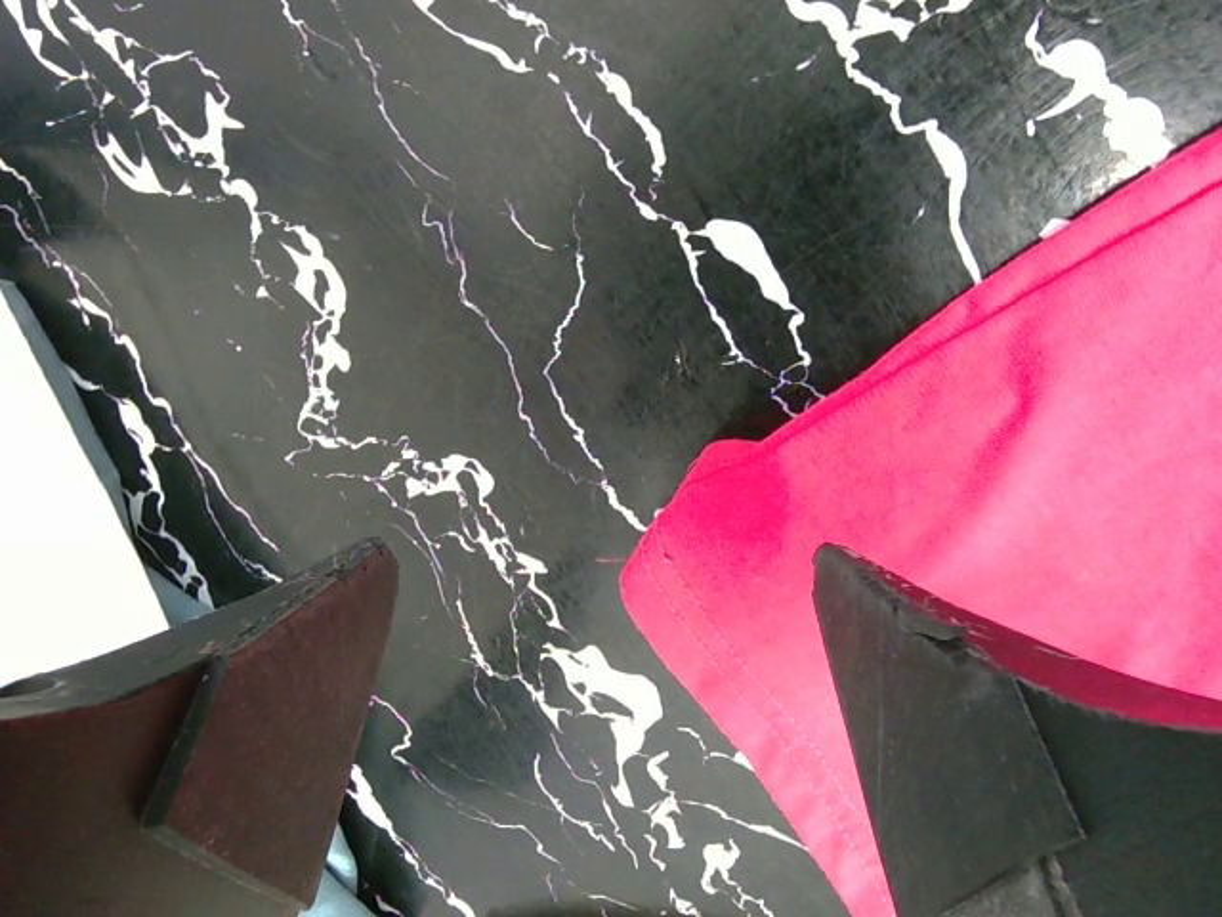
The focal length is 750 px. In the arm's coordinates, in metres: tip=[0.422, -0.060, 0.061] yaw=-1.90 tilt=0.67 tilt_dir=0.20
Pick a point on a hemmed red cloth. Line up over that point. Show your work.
Hemmed red cloth: pixel (1024, 459)
Going straight down, the gripper lands at: (663, 501)
Error right in the picture ≈ 0.078 m
Error up in the picture ≈ 0.019 m
Picture right, in the arm's axes = (cos(yaw), sin(yaw)) = (cos(-1.90), sin(-1.90)) = (-0.323, -0.946)
Picture up, in the arm's axes = (-sin(yaw), cos(yaw)) = (0.946, -0.323)
Move = error right × picture right + error up × picture up = 0.078 × (-0.323, -0.946) + 0.019 × (0.946, -0.323) = (-0.007, -0.080) m
Target = tip + move = (0.422, -0.060) + (-0.007, -0.080) = (0.415, -0.140) m
Distance to move = √((-0.007)² + (-0.080)²) = 0.080 m
Lined up before the move (within 0.02 m)? 0.080 ≥ 0.02, so no
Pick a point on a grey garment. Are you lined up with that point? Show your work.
Grey garment: pixel (340, 883)
Going straight down, the gripper lands at: (663, 501)
Error right in the picture ≈ -0.128 m
Error up in the picture ≈ -0.180 m
Picture right, in the arm's axes = (cos(yaw), sin(yaw)) = (cos(-1.90), sin(-1.90)) = (-0.323, -0.946)
Picture up, in the arm's axes = (-sin(yaw), cos(yaw)) = (0.946, -0.323)
Move = error right × picture right + error up × picture up = -0.128 × (-0.323, -0.946) + (-0.180) × (0.946, -0.323) = (-0.129, 0.179) m
Target = tip + move = (0.422, -0.060) + (-0.129, 0.179) = (0.293, 0.119) m
Distance to move = √((-0.129)² + 0.179²) = 0.221 m
Lined up (within 0.02 m)? 0.221 ≥ 0.02, so no
